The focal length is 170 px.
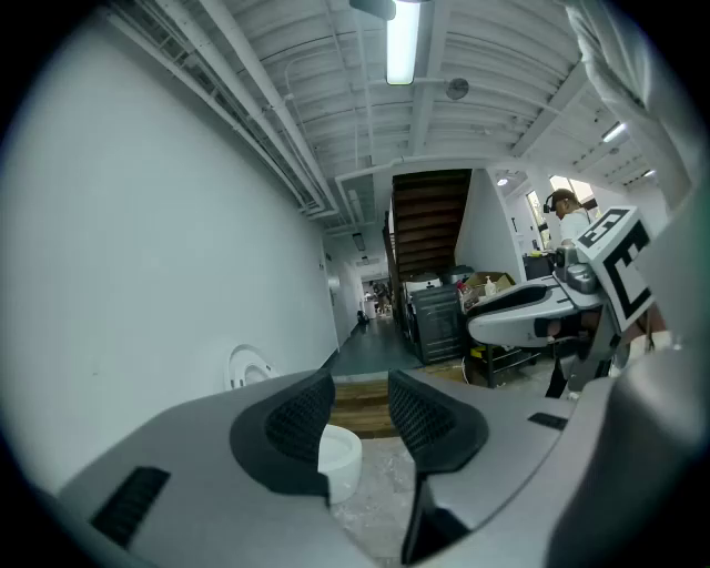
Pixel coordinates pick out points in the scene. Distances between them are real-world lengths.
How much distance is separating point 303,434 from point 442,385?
72 millimetres

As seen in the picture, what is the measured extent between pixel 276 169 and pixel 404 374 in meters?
1.920

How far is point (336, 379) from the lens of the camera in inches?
71.70

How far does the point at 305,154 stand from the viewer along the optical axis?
130.1 cm

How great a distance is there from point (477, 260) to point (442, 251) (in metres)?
0.841

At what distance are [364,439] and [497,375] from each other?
1309 millimetres

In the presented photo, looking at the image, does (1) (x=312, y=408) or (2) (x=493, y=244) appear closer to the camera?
(1) (x=312, y=408)

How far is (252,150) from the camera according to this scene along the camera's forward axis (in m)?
1.190

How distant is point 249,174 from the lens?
1.173 m

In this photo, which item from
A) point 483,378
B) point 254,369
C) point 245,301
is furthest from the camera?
point 483,378

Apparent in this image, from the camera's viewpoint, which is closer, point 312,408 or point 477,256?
point 312,408

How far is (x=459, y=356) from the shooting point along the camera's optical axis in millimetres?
1612

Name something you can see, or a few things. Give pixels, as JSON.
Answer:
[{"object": "bowl", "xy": [340, 459]}]

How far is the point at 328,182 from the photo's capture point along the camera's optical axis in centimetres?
214.6

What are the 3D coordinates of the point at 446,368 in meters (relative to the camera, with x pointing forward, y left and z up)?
(1.515, -0.925, -0.866)

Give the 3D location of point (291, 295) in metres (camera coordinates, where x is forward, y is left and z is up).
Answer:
(1.641, 0.671, -0.104)

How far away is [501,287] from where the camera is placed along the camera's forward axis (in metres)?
1.390

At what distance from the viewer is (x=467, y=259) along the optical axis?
9.203ft
